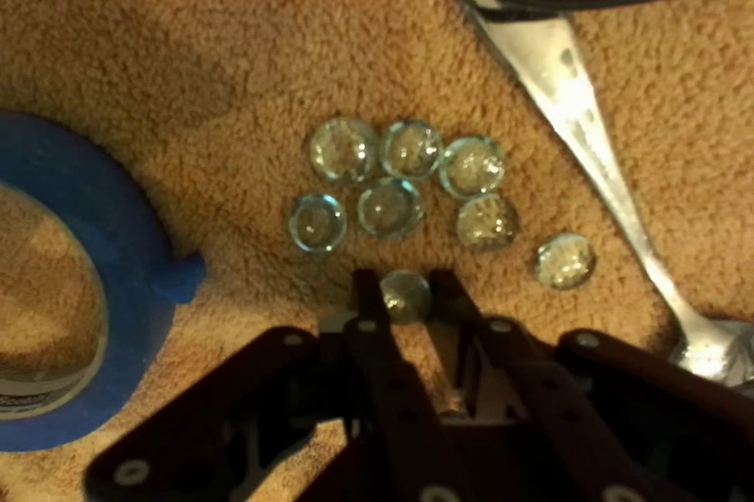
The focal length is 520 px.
Prompt: Tell me the width of the single bead at pixel 564,261 in the real world. Report lengths in millimeters. Number only.
Response: 18

Prompt: What's the camera's distance to the metal spoon at pixel 591,147? Report lengths in millimeters. Number only.
Response: 150

Prompt: Kindly provide the distance between the single bead at pixel 564,261 and the blue tape roll at pixel 131,221. Report lengths in millimeters. Number only.
Response: 133

